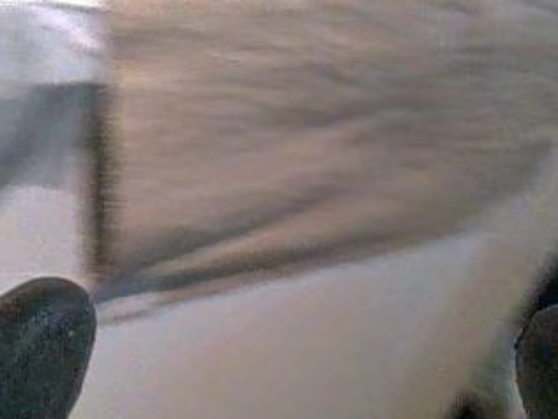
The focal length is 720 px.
The estimated depth of point (398, 218) from the camera is 45.7 centimetres.
The z-distance from the camera to point (75, 395) is 10.0 centimetres.
Point (394, 73) sits 36.1 centimetres from the camera.
In camera coordinates, point (112, 172) has a depth of 30.0 centimetres.
In camera coordinates, point (55, 15) has a depth of 25.3 centimetres.
The real-world distance between point (398, 218) and point (112, 172) is approximately 21.3 centimetres.
